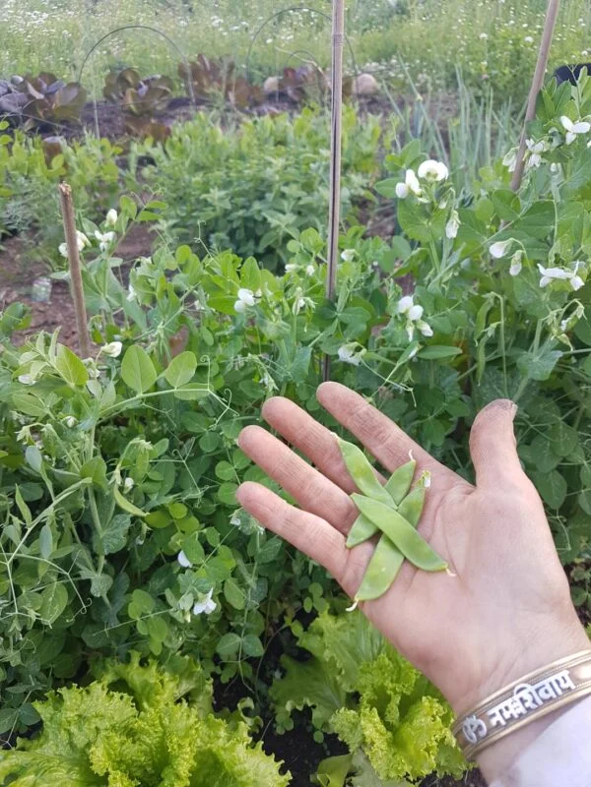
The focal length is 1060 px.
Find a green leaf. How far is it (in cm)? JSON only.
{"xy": [138, 370], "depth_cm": 97.6}
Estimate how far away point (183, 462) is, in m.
1.066
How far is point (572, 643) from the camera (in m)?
0.924
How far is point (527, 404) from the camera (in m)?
1.087
